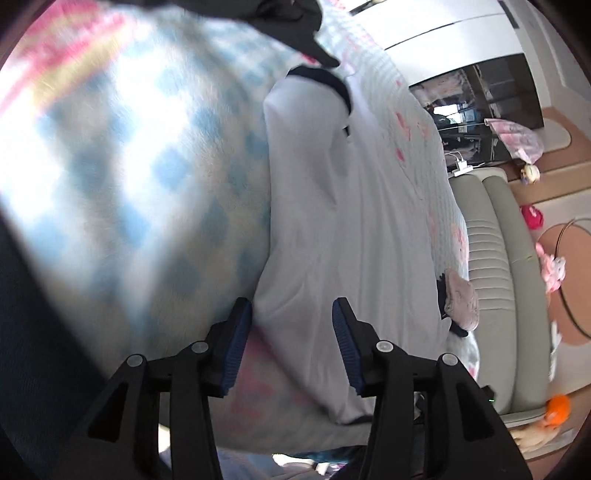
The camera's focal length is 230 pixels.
nearer the camera, point x=199, y=265 or point x=419, y=169 - point x=199, y=265
depth separation point x=315, y=204 to point x=465, y=220 - 854 mm
Distance (point x=131, y=259, point x=465, y=220) - 1438 mm
point x=248, y=64 distance from lens - 151 mm
point x=315, y=204 to point x=419, y=169 straight line - 675 mm
nearer of point x=131, y=259 and point x=478, y=189 - point x=131, y=259
